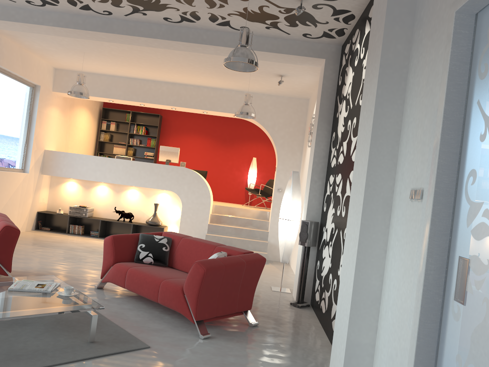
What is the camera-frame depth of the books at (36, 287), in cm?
379.7
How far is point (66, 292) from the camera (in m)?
3.688
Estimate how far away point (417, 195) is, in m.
2.473
